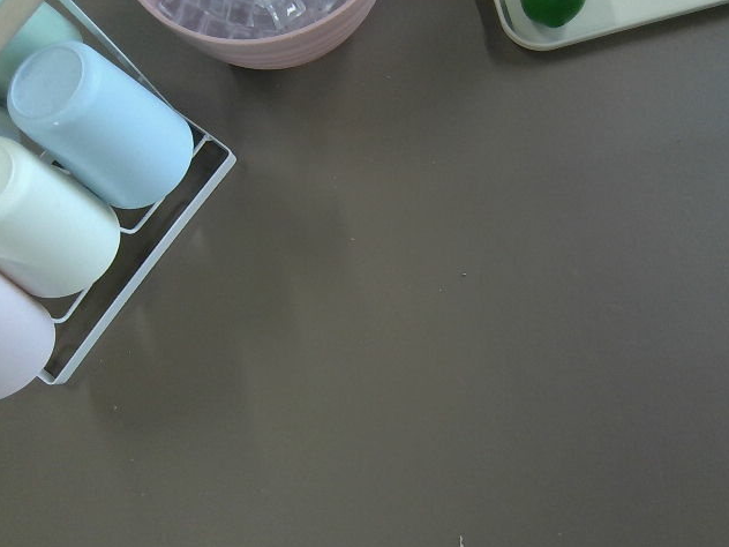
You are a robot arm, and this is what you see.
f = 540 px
Let me check the distance from pixel x=70, y=22 to the cup rack at x=140, y=275. I need it in cm.
Answer:
The distance from pixel x=70, y=22 to the cup rack at x=140, y=275 is 18.6 cm.
In three-dimensional space, how far apart are pixel x=197, y=297 and pixel x=361, y=70? I need it in cm.
Answer:
Pixel x=197, y=297 and pixel x=361, y=70 are 22.7 cm apart.
the camera and pixel x=539, y=42 less than 20 cm apart?
Answer:
No
What distance is the cup rack at x=140, y=275 from the camera at? I need it in cm.
Answer:
The cup rack at x=140, y=275 lies at roughly 42.3 cm from the camera.
What's the straight distance from pixel x=539, y=42 over to pixel x=44, y=489? I need it in cm.
Answer:
The estimated distance from pixel x=44, y=489 to pixel x=539, y=42 is 52.2 cm.
Could you estimate how far pixel x=361, y=70 is from the camera? I need it in cm.
Answer:
The distance between the lens and pixel x=361, y=70 is 44.3 cm.
dist pixel x=386, y=85 to pixel x=142, y=336? I need it in cm.
Answer:
Pixel x=386, y=85 and pixel x=142, y=336 are 28.0 cm apart.
At what distance from the camera does pixel x=70, y=22 appear? I need it in cm.
Answer:
The camera is separated from pixel x=70, y=22 by 37.8 cm.
